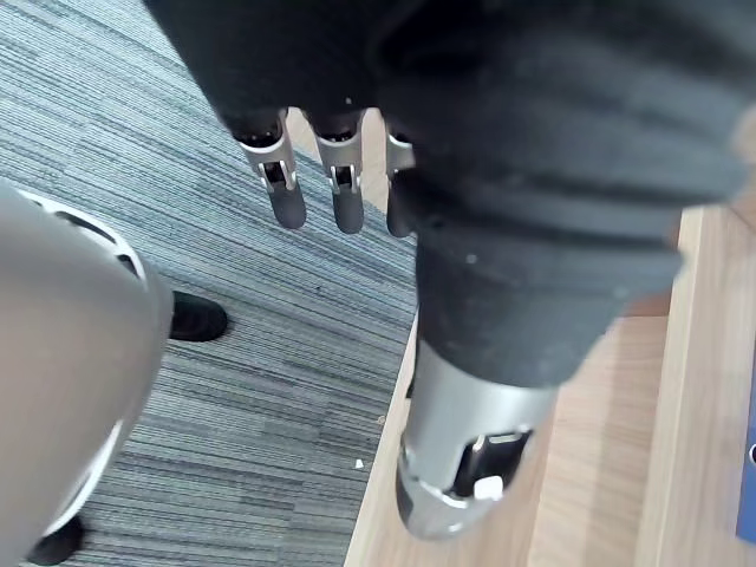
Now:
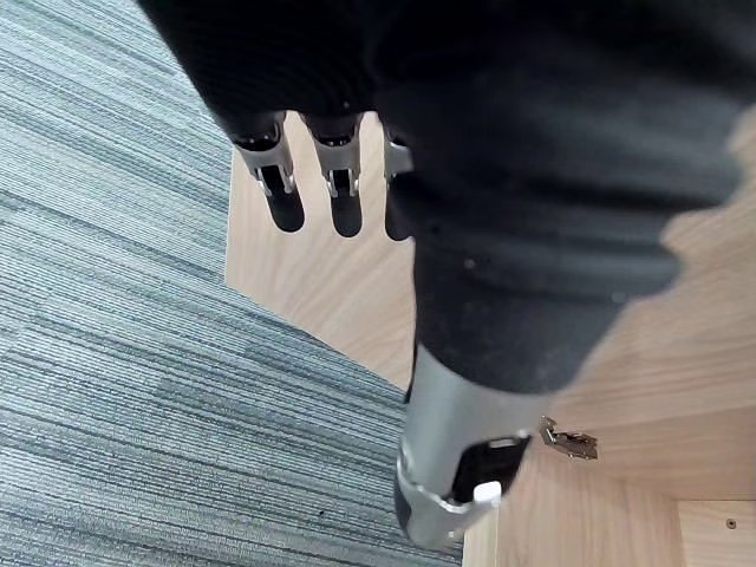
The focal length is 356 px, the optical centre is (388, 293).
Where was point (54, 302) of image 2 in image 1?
[109, 104]
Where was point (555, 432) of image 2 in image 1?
hidden
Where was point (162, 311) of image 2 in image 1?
[193, 123]
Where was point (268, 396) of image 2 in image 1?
hidden
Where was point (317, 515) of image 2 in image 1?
[315, 289]
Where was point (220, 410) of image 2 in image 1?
[244, 208]
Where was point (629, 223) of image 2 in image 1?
on the gripper
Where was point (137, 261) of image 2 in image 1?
[168, 76]
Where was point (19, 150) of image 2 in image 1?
out of view
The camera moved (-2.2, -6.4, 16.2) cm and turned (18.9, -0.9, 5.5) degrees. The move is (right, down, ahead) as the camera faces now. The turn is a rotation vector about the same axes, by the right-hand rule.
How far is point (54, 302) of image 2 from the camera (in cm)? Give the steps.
In image 1: (109, 104)
Lens distortion: small
Corrected for the turn = (109, 104) rotated by (-18.9, 0.9, -5.5) degrees = (134, 261)
Shift in x = 134 - 54 = 80 px
Pixels from centre = 134 - 388 = -254 px
Depth = (focal length * move right - pixels from centre * move ahead) / shift = (356 * (-2.2) - (-254) * 16.2) / 80 = (-783.2 - (-4114.8)) / 80 = 3331.6 / 80 = 41.6 cm
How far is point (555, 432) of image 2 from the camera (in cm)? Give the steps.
In image 1: hidden, so can't triangulate
Depth by eye ≈ 42.4 cm
